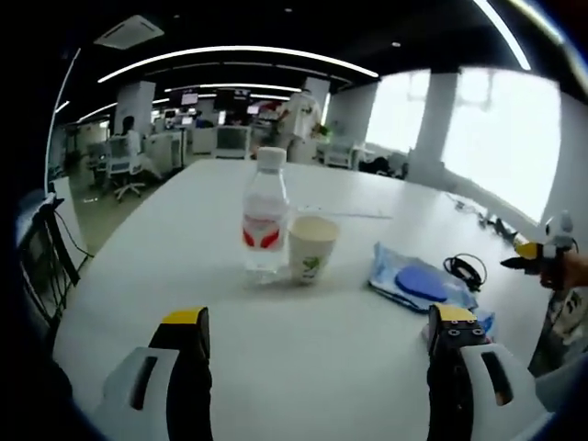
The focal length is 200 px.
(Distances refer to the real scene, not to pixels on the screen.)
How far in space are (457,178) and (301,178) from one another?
2502 mm

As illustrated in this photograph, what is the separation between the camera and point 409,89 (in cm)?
272.9

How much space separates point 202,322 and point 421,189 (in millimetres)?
1314

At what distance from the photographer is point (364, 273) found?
31.9 centimetres

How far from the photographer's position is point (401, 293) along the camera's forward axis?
0.273 m

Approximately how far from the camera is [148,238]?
278 millimetres

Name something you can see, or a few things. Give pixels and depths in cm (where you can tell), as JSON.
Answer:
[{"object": "white table", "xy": [184, 248], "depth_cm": 28.4}, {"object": "coiled black cable", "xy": [466, 270]}, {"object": "paper cup", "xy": [311, 246], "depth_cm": 24.3}, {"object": "blue disc", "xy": [421, 283], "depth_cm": 29.3}, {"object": "water bottle", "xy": [266, 213]}]

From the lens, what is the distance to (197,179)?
59.0cm

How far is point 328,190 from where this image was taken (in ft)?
2.259

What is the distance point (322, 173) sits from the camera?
36.18 inches

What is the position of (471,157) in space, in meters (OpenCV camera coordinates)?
(2.116, -0.910, 1.826)

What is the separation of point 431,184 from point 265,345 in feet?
5.591

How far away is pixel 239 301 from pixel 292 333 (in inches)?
3.15

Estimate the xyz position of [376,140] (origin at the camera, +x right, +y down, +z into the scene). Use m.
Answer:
(1.427, -1.929, 3.918)

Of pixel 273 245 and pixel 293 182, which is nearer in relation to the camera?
pixel 273 245

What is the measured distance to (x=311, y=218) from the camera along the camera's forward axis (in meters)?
0.286

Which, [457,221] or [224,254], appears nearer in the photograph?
[224,254]

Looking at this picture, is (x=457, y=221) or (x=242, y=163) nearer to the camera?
(x=457, y=221)
